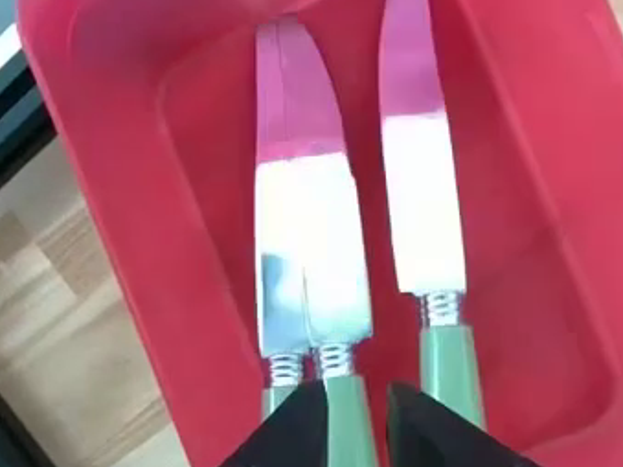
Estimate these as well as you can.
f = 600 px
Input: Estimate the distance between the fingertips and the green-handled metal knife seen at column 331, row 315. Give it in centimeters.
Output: Measured from the fingertips, the green-handled metal knife seen at column 331, row 315 is 4.6 centimeters away.
